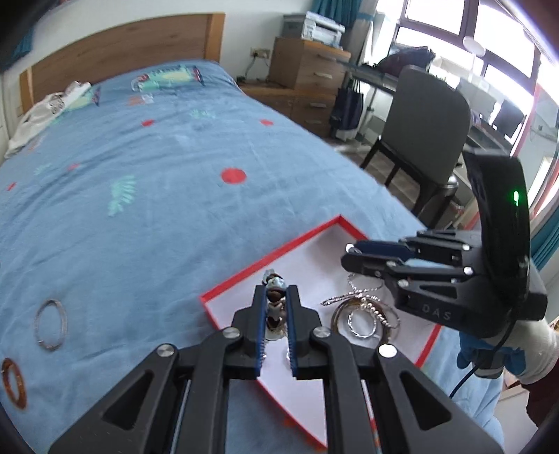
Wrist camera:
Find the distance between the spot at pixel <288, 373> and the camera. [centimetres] 18.1 cm
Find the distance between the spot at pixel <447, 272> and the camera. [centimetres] 10.7 cm
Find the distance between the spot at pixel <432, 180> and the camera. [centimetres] 74.3 cm
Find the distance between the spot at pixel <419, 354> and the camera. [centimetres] 19.4 cm
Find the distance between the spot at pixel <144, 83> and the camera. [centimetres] 71.6 cm
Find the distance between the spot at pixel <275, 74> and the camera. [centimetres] 138.3 cm
